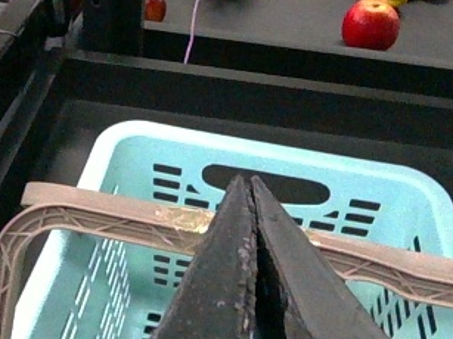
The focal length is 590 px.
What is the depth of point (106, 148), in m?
0.479
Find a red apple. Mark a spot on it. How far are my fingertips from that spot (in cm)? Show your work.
Where the fingertips would meet: pixel (236, 208), depth ~ 10.2 cm
Red apple: pixel (369, 24), depth ~ 98.7 cm
Ahead = object depth - fingertip depth = 98.7 - 10.2 = 88.5 cm
Right of the fingertips ~ 30.1 cm
Down from the fingertips ~ -12.2 cm
Distance = sqrt(ahead**2 + right**2 + down**2) = sqrt(88.5**2 + 30.1**2 + (-12.2)**2) = 94.3 cm
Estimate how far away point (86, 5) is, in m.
0.799
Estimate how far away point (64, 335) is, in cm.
37.5
